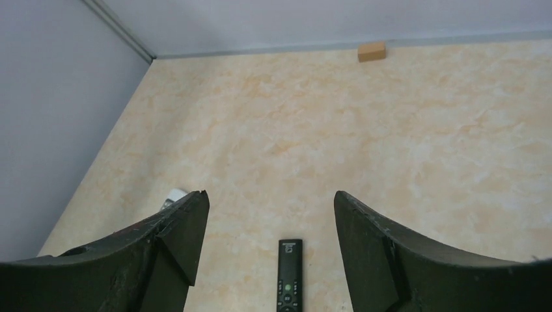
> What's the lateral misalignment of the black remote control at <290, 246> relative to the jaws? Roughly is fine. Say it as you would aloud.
Three centimetres right.
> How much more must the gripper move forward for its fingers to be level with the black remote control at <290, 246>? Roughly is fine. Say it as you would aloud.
Ten centimetres.
